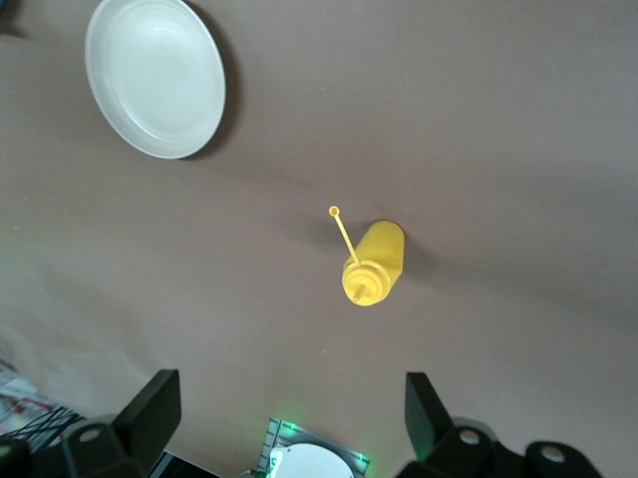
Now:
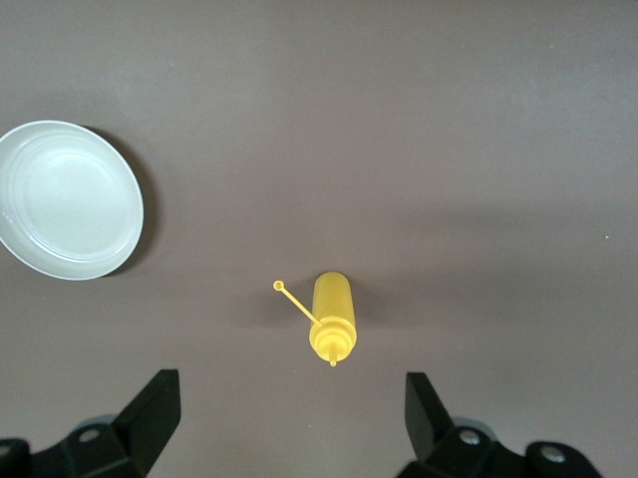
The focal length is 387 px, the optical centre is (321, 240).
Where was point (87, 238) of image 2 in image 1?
[169, 118]
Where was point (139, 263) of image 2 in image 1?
[210, 155]
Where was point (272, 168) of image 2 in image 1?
[362, 94]
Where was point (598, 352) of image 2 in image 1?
out of view
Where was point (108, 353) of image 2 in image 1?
[169, 228]
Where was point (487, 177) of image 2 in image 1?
[604, 169]
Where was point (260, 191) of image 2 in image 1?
[343, 115]
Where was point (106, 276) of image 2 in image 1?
[179, 159]
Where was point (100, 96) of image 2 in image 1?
out of view
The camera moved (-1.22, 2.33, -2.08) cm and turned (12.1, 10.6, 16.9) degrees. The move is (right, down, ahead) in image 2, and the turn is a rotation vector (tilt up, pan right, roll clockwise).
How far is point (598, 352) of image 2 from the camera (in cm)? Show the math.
Same point in image 1: out of view, so can't triangulate
Depth ≈ 53.9 cm
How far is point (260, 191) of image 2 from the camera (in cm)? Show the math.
Same point in image 1: (343, 115)
Lens distortion: small
With the camera's turn undone = (343, 115) rotated by (-12.1, -10.6, -16.9) degrees = (248, 208)
Parallax in y = 208 - 191 = 17 px
Pixels from centre = 208 - 240 = -32 px
Depth = (focal length · move down - pixels from centre · move ahead) / parallax = (387 · 2.33 - (-32) · (-2.08)) / 17 = (901.71 - 66.56) / 17 = 835.15 / 17 = 49.1 cm
